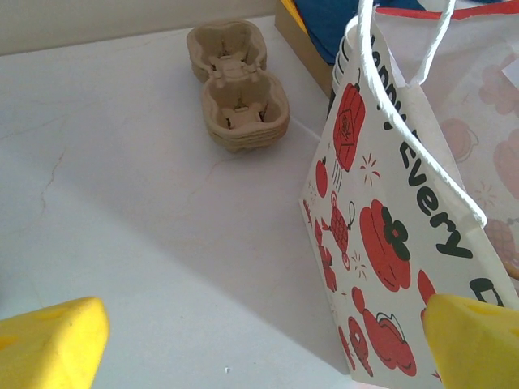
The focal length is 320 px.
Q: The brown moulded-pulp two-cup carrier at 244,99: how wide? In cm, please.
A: 9.6 centimeters
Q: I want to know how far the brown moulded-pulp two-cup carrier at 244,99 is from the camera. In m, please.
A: 0.436 meters
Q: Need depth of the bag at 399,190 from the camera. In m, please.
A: 0.166 meters
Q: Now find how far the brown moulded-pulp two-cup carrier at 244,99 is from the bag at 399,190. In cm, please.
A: 31.2 centimeters
